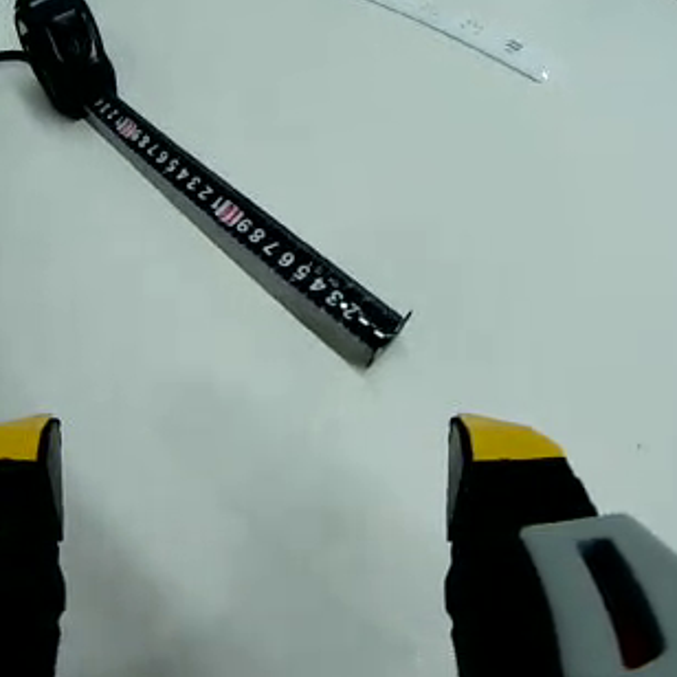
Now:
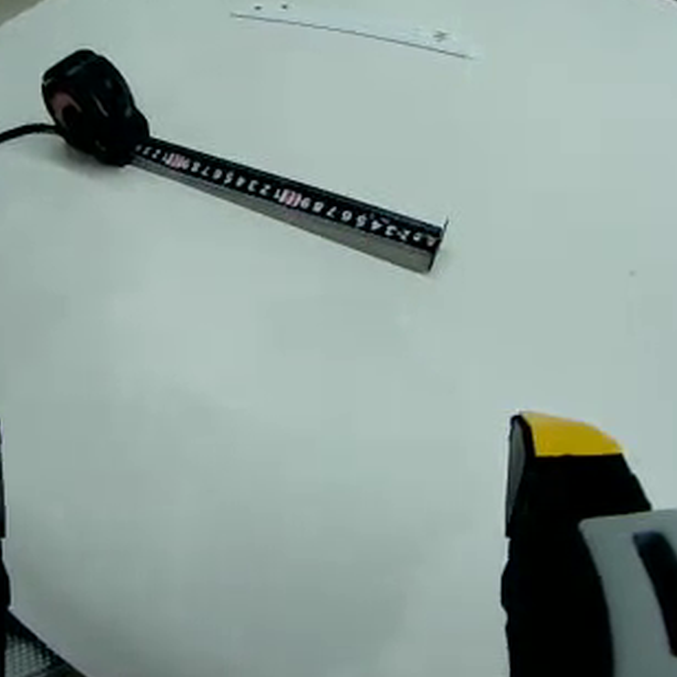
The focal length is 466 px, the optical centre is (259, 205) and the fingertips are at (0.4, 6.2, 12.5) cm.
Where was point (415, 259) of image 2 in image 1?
[353, 349]
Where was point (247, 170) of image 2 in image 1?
[192, 162]
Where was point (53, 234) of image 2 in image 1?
out of view
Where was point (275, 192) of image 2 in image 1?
[215, 200]
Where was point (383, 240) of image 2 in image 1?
[318, 309]
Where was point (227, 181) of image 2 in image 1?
[169, 170]
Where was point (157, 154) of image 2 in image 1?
[112, 116]
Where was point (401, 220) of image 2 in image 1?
[354, 290]
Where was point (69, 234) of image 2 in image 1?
out of view
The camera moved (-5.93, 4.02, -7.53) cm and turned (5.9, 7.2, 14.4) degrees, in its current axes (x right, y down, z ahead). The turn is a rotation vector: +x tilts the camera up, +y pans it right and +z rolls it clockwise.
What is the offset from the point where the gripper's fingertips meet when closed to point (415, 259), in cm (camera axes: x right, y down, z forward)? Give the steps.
Same point in image 1: (353, 349)
Lens distortion: small
Without the rotation = (353, 349) rotated by (-5.9, -7.2, -14.4) degrees = (335, 378)
Shift in y = 378 − 259 = 119 px
Pixels from centre = 378 − 205 = 173 px
Depth = (focal length × move down − pixels from centre × move ahead) ÷ shift = (466 × 4.02 − 173 × (-7.53)) ÷ 119 = (1873.32 − (-1302.69)) ÷ 119 = 3176.01 ÷ 119 = 26.7 cm
Right of the camera ≈ 9.3 cm
Down from the camera ≈ 3.2 cm
From the fingertips = (right, down, depth) − fingertips = (9.3, 3.2, 26.7) − (0.4, 6.2, 12.5) = (8.9, -3.0, 14.2) cm
Between the fingers? no
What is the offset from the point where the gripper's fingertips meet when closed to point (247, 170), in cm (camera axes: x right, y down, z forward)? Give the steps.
Same point in image 1: (192, 162)
Lens distortion: small
Without the rotation = (192, 162) rotated by (-5.9, -7.2, -14.4) degrees = (129, 235)
Shift in x = 129 − 247 = -118 px
Pixels from centre = 129 − 259 = -130 px
Depth = (focal length × move right − pixels from centre × move ahead) ÷ shift = (466 × (-5.93) − (-130) × (-7.53)) ÷ (-118) = (-2763.38 − 978.9) ÷ (-118) = -3742.28 ÷ (-118) = 31.7 cm
Right of the camera = (x − centre x) × depth ÷ focal length = (247 − 259) × 31.7 ÷ 466 = -0.8 cm
Down from the camera = (y − centre y) × depth ÷ focal length = (170 − 205) × 31.7 ÷ 466 = -2.4 cm
From the fingertips = (right, down, depth) − fingertips = (-0.8, -2.4, 31.7) − (0.4, 6.2, 12.5) = (-1.2, -8.6, 19.2) cm
Between the fingers? no
